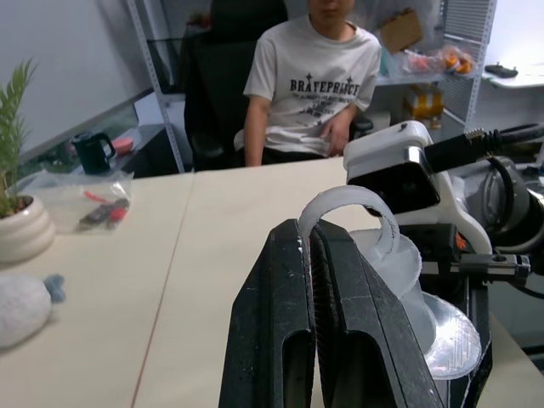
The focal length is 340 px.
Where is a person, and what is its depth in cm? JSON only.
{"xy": [314, 76], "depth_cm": 105.6}
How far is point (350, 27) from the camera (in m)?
1.081
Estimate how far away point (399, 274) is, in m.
0.103
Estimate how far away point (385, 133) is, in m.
0.186
